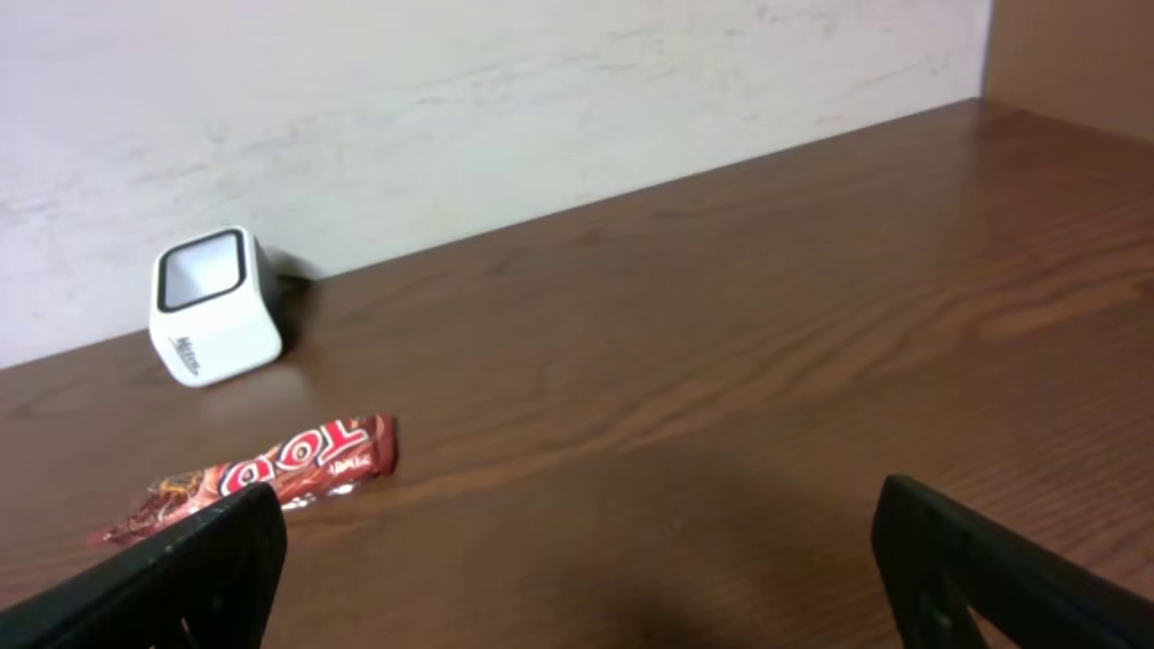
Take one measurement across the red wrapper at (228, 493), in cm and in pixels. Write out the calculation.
Actual span ~ 19.7 cm
Edges: (91, 539), (393, 439)
Apparent span = sqrt((393 - 91)**2 + (539 - 439)**2) = 318 px
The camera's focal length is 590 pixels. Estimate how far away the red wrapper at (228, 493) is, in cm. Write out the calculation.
Distance from the camera = focal length * actual span / apparent span = 590 * 19.7 / 318 = 36.6 cm
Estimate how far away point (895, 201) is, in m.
0.47
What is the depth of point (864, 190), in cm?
49.9
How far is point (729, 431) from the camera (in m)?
0.31
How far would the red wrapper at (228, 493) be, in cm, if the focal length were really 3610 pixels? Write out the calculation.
Distance from the camera = focal length * actual span / apparent span = 3610 * 19.7 / 318 = 223.6 cm
